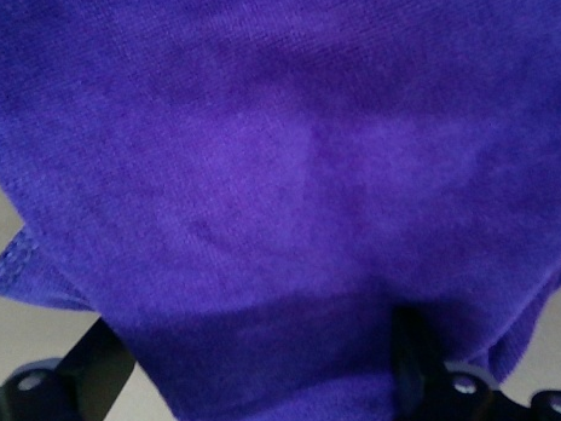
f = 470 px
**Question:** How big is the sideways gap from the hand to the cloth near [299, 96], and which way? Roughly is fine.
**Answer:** Right: 1 cm.

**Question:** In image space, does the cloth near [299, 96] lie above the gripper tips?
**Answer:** Yes.

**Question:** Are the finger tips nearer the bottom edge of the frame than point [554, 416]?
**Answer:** No.

